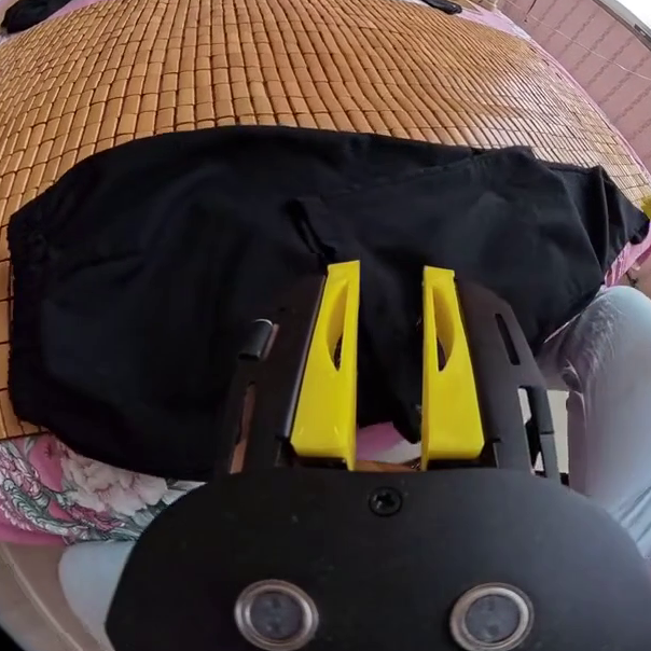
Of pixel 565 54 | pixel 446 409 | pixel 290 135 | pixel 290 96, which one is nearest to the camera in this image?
pixel 446 409

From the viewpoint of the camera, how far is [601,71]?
0.788 m

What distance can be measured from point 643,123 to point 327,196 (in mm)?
1959

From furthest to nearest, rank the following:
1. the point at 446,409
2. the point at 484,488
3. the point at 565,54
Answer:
the point at 565,54 → the point at 446,409 → the point at 484,488

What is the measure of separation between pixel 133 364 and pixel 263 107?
351mm

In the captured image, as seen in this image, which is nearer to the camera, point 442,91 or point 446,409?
point 446,409

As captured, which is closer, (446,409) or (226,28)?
(446,409)

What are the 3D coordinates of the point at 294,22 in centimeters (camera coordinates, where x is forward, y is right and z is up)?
(41.7, -10.6, 59.7)

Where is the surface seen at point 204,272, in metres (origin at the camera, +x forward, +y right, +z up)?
(0.242, -0.101, 0.040)

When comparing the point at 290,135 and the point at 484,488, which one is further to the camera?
the point at 290,135

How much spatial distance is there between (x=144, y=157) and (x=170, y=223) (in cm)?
6.4

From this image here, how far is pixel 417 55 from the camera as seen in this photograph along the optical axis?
1.505ft

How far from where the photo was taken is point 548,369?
475mm

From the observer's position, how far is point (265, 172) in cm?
27.1

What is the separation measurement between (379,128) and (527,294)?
12.33 inches

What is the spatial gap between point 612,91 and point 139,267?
85.98 inches

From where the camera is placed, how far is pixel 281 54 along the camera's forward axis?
1.269 ft

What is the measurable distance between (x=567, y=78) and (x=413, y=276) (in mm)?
1356

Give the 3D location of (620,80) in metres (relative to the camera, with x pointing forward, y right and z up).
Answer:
(0.725, 1.576, 1.300)

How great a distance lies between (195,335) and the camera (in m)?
0.232

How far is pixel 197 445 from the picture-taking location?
0.216m

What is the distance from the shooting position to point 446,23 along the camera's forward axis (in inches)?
22.16

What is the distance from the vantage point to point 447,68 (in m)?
0.468
